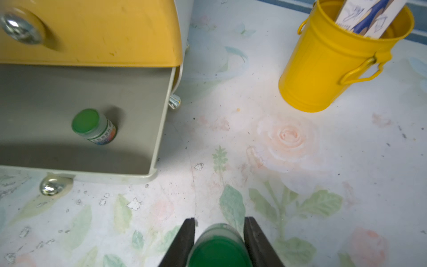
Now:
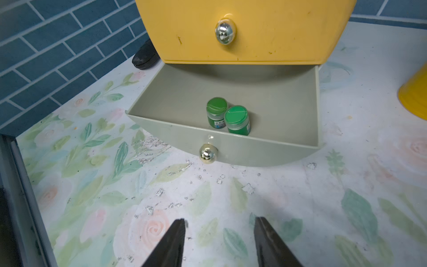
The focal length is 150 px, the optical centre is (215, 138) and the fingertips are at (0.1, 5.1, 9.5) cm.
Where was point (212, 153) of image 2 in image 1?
[58, 185]
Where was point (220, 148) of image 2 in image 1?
[74, 174]
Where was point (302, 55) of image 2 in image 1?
[150, 57]
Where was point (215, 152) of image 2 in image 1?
[63, 184]
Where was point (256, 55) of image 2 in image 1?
[97, 55]
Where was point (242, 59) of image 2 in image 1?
[84, 60]
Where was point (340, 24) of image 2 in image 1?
[168, 23]
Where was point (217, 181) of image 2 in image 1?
[99, 202]
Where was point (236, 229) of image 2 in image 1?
[118, 252]
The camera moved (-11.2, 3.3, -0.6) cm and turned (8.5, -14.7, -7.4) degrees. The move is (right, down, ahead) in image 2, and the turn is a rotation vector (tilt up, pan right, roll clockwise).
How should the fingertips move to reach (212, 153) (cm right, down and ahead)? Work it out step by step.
Match in image 1: (58, 185)
Lens distortion: small
Corrected for the turn = (58, 185) rotated by (-8.5, 14.7, 7.4) degrees = (113, 183)
Disparity in x = 113 - 212 = -99 px
Pixels from centre = 113 - 215 = -102 px
Depth = (focal length * move right - pixels from centre * move ahead) / disparity = (150 * (-11.2) - (-102) * (-0.6)) / (-99) = (-1680 - 61.2) / (-99) = -1741.2 / (-99) = 17.6 cm
Right of the camera ≈ -0.4 cm
Down from the camera ≈ 1.6 cm
Offset = (right, down, depth) - fingertips = (-0.4, 1.6, 17.6) - (0.1, 5.1, 9.5) = (-0.5, -3.5, 8.1) cm
Between the fingers? no
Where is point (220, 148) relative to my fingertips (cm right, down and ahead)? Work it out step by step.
Match in image 1: (74, 174)
Lens distortion: small
Corrected for the turn = (74, 174) rotated by (-8.5, 14.7, 7.4) degrees = (126, 176)
Disparity in x = 126 - 220 = -94 px
Pixels from centre = 126 - 215 = -89 px
Depth = (focal length * move right - pixels from centre * move ahead) / disparity = (150 * (-11.2) - (-89) * (-0.6)) / (-94) = (-1680 - 53.4) / (-94) = -1733.4 / (-94) = 18.4 cm
Right of the camera = (x - centre x) * depth / focal length = (220 - 215) * 18.4 / 150 = 0.6 cm
Down from the camera = (y - centre y) * depth / focal length = (148 - 138) * 18.4 / 150 = 1.2 cm
Offset = (right, down, depth) - fingertips = (0.6, 1.2, 18.4) - (0.1, 5.1, 9.5) = (0.5, -3.9, 8.9) cm
Between the fingers? no
